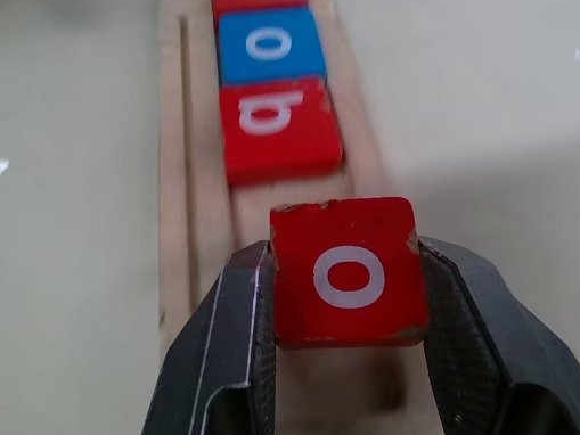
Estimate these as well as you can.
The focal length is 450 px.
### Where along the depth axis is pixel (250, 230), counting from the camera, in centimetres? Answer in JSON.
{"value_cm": 11.6}

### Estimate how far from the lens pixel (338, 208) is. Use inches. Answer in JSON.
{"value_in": 3.9}

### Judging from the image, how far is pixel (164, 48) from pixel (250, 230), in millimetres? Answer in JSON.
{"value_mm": 74}

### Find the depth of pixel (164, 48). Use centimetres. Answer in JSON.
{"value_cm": 14.7}

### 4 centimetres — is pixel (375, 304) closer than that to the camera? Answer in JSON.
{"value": false}

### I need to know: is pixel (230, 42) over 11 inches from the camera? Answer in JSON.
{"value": false}

